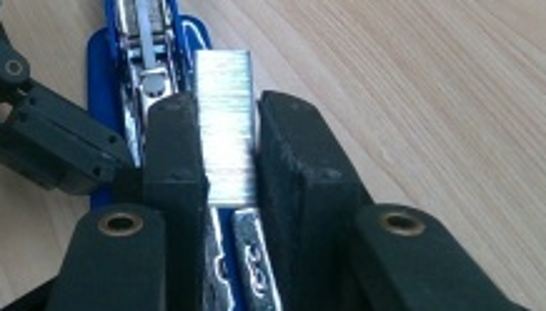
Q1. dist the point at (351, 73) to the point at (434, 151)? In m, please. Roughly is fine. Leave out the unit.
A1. 0.04

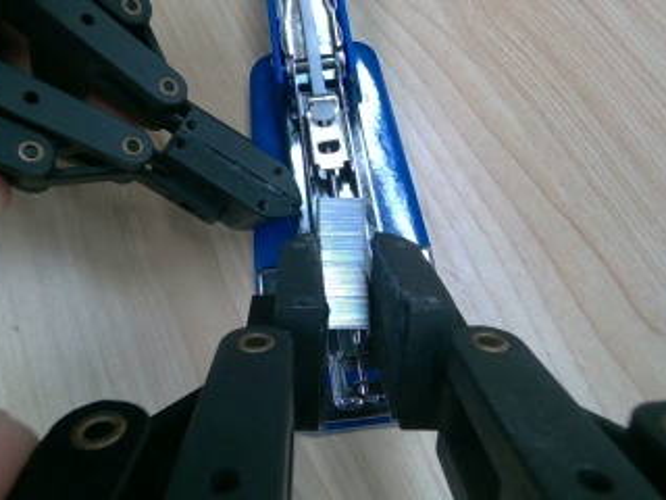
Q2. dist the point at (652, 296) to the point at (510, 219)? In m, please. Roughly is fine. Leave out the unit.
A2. 0.05

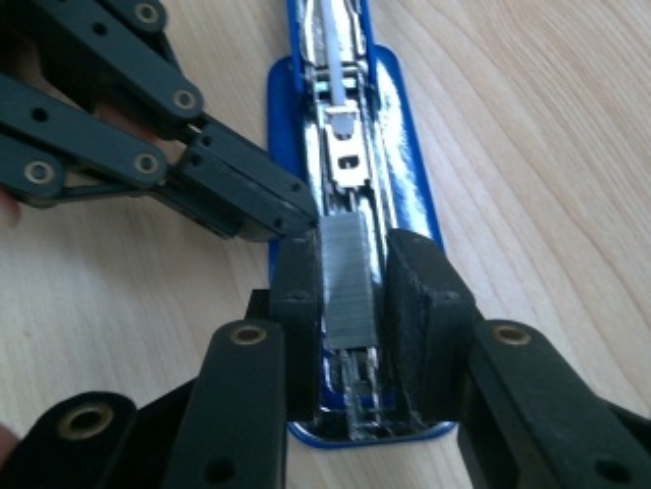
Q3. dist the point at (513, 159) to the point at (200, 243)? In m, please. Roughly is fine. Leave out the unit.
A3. 0.11

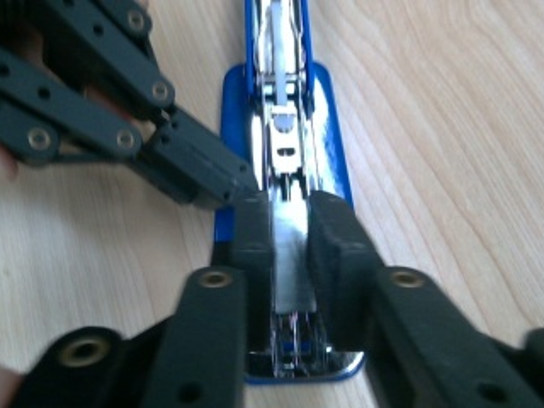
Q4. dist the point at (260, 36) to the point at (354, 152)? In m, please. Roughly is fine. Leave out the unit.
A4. 0.06

